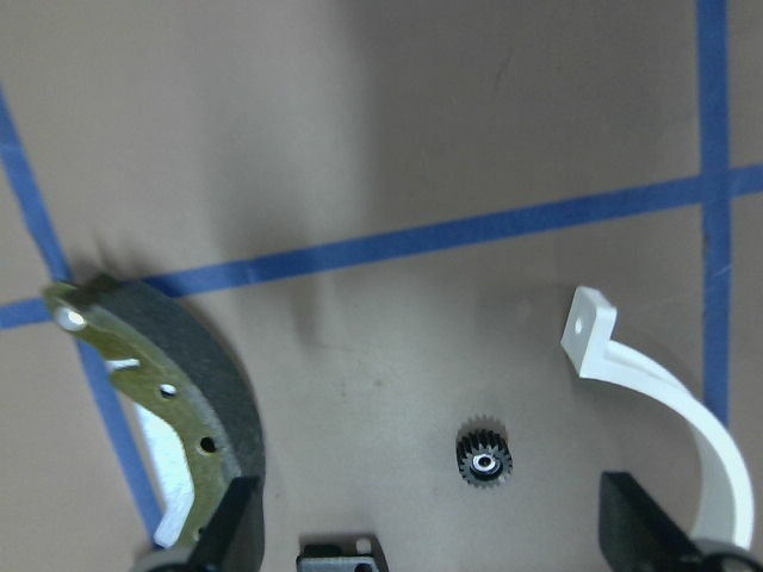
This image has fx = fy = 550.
Not the length, the width: how wide is the bearing gear? Use meters.
=> Looks like 0.022 metres.
Compute the depth of the bearing gear in camera coordinates. Use meters.
=> That's 0.222 metres.
